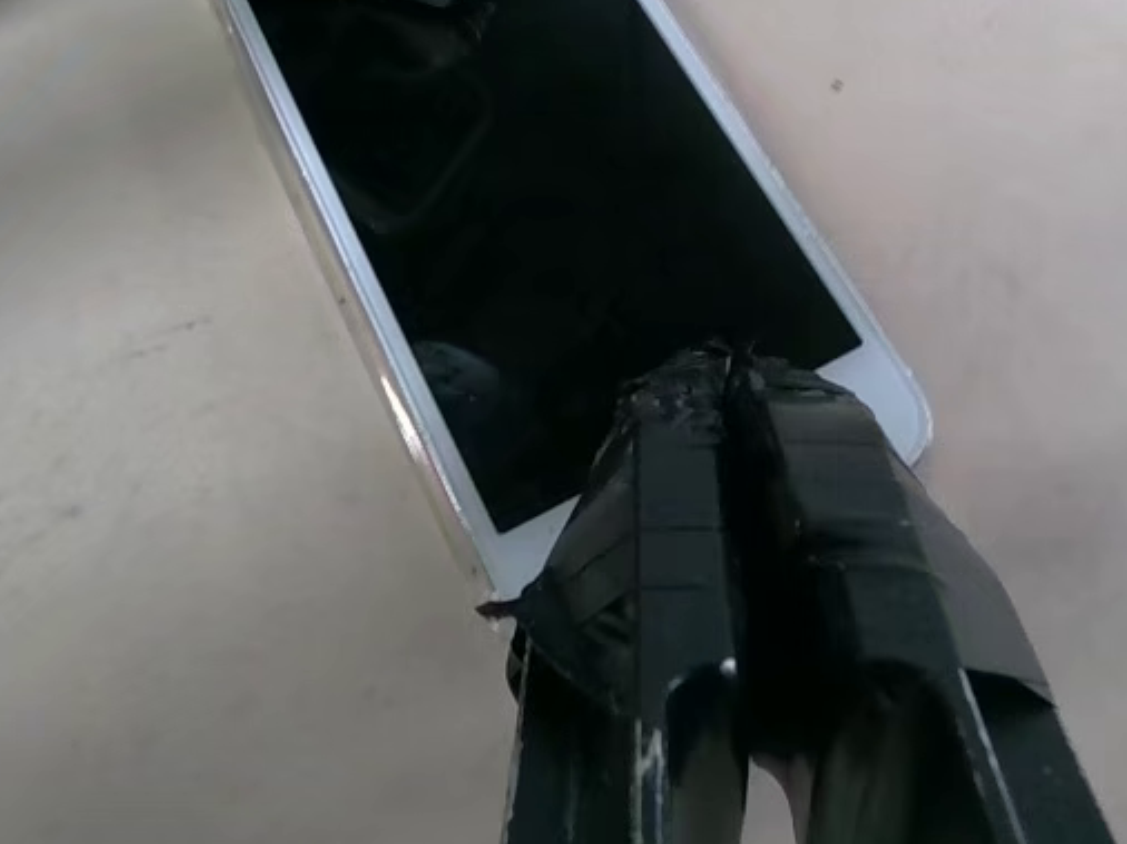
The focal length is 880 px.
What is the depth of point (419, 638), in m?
0.100
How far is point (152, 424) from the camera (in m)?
0.107
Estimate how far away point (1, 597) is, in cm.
10.0
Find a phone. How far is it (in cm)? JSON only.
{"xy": [535, 194], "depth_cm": 11.6}
